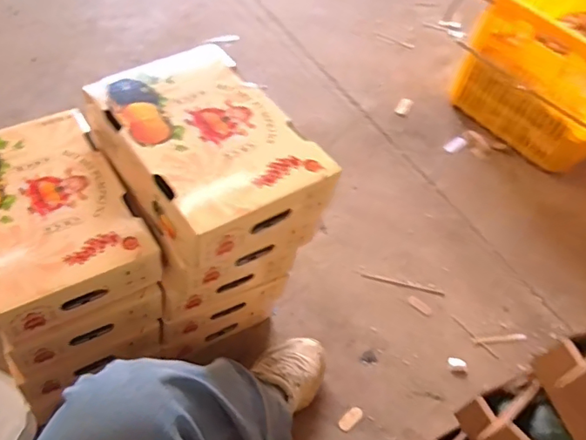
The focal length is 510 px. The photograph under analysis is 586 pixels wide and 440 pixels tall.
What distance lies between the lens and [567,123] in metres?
1.198

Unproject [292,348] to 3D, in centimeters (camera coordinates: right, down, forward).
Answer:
(-0.4, 21.6, 85.8)

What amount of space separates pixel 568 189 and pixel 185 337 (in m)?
0.922

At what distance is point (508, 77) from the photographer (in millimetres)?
1243

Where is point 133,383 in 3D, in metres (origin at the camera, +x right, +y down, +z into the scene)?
(-0.140, 0.145, 0.425)

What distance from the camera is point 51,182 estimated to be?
67.1 centimetres

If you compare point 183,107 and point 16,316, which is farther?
point 183,107

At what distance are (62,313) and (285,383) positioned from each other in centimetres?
33.1

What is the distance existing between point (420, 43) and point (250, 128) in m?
0.961

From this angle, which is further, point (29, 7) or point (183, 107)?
point (29, 7)

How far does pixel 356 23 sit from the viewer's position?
154.9 centimetres

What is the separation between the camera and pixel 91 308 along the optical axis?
0.630m

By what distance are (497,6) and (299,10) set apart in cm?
54.6

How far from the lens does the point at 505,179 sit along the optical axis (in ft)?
4.126

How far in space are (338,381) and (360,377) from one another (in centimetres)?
4.0

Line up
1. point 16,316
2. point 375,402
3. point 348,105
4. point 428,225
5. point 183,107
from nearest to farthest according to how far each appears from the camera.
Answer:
point 16,316, point 183,107, point 375,402, point 428,225, point 348,105

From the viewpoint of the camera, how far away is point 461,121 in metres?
1.346

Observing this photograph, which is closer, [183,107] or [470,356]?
[183,107]

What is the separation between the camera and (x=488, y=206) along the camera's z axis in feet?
3.955

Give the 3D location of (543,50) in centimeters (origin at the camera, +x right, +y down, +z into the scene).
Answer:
(48.2, -32.9, 118.2)

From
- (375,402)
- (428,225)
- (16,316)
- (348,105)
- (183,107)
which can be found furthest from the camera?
(348,105)

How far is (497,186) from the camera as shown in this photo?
1244mm

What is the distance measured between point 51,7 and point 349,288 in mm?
1090
